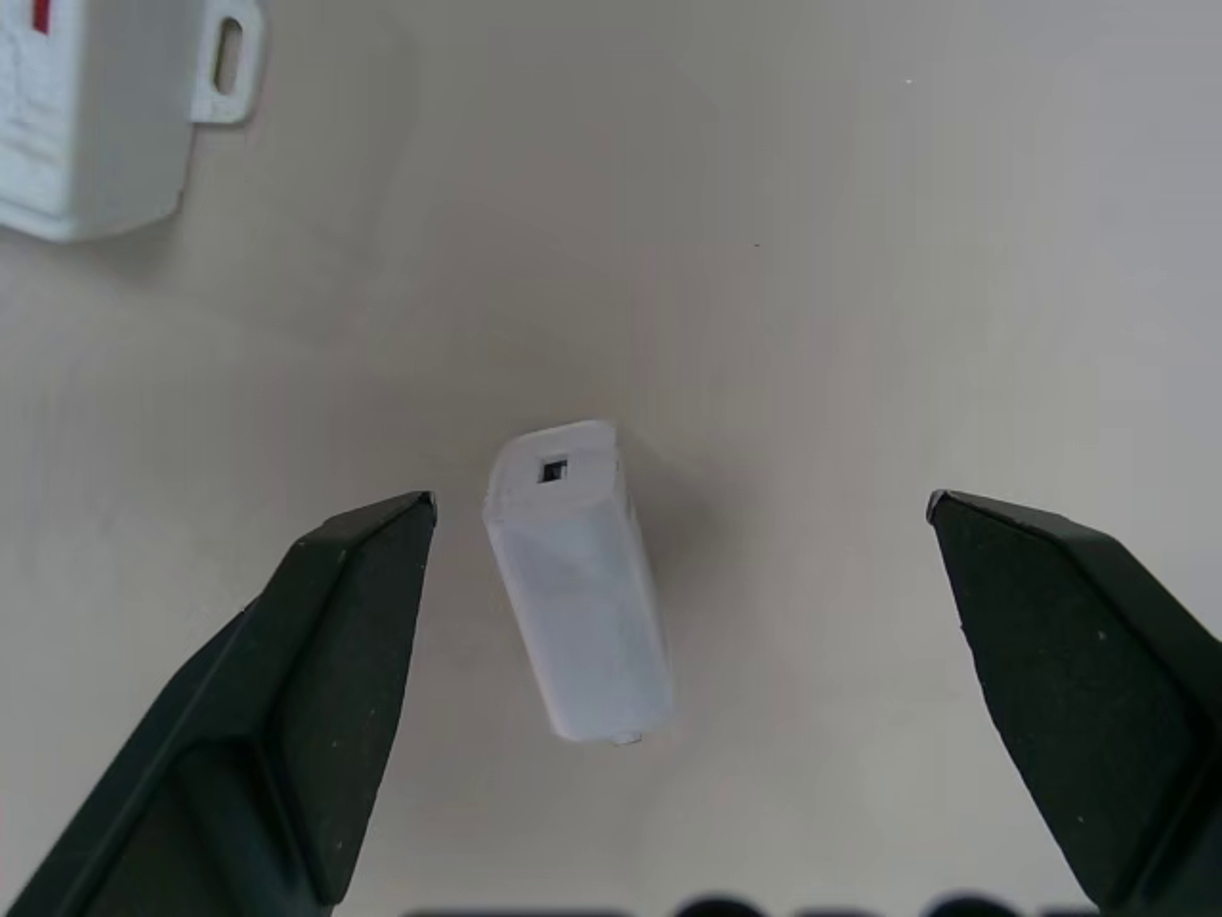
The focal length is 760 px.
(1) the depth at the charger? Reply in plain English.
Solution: 12.2 cm or so.
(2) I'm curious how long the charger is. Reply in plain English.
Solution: Approximately 5.8 cm.
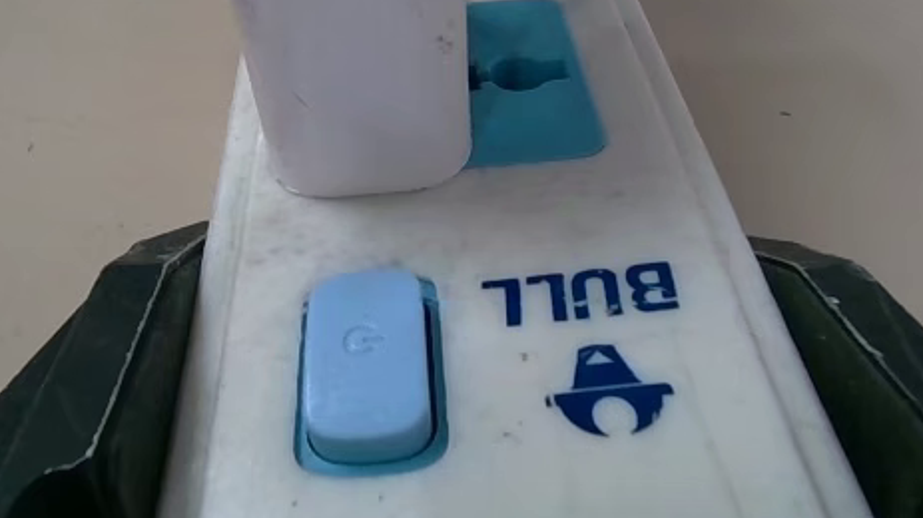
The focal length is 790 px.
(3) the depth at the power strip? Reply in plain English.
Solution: 7.3 cm or so.
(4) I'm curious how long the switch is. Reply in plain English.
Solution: Approximately 1.8 cm.
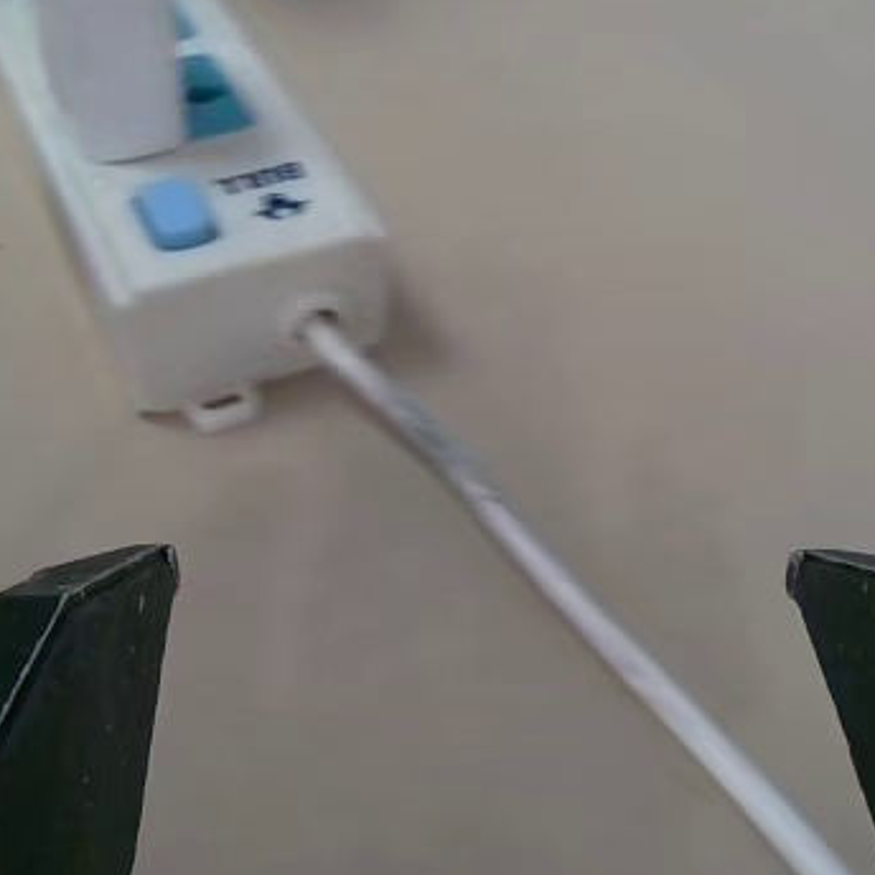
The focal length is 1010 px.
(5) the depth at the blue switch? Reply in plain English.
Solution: 19.6 cm or so.
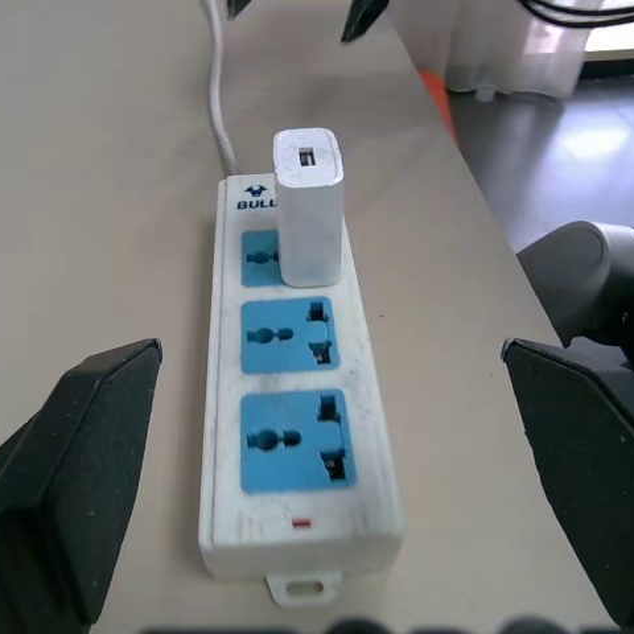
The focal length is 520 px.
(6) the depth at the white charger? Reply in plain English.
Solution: 17.2 cm or so.
